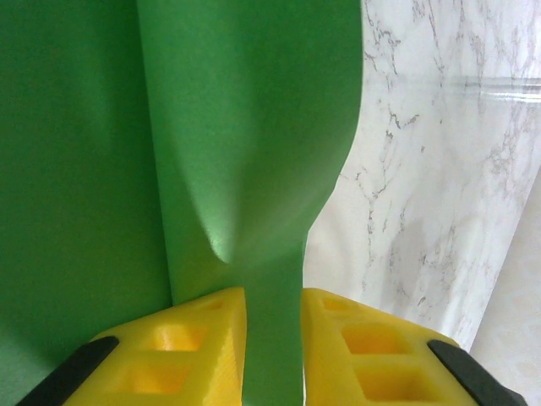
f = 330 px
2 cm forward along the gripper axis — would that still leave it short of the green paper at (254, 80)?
no
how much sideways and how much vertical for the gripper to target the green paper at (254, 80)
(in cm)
left by 0.4 cm and up by 6.0 cm
